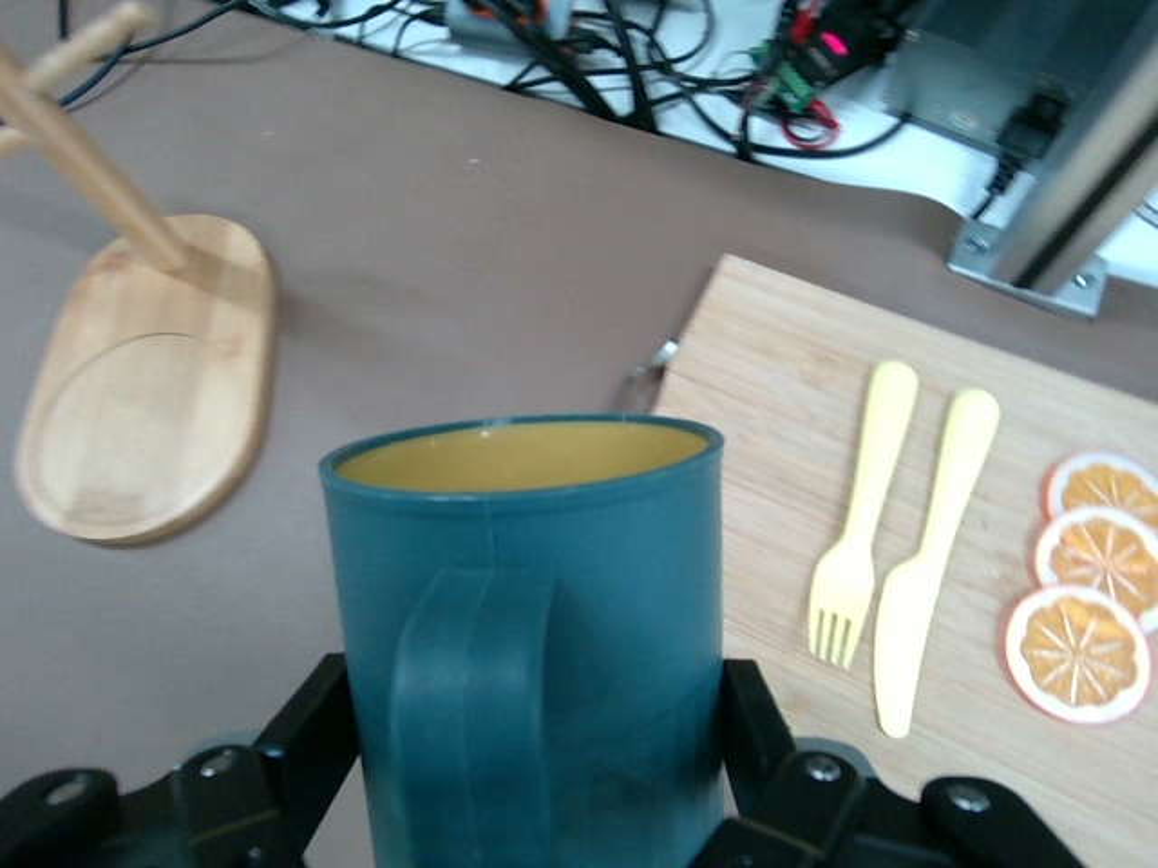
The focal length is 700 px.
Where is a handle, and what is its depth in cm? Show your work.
Location: (467, 669)
Edge pixels: (391, 718), (541, 719)
Size in pixels = √((541 − 391)² + (719 − 718)²) = 150 px
Physical size ≈ 2.0 cm
Distance from the camera = focal length × physical size ÷ size in pixels = 700 × 2.0 ÷ 150 = 9.3 cm
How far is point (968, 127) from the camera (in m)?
0.445
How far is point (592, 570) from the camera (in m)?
0.101
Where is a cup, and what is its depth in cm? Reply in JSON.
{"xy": [529, 561], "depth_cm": 9.9}
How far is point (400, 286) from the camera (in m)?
0.431
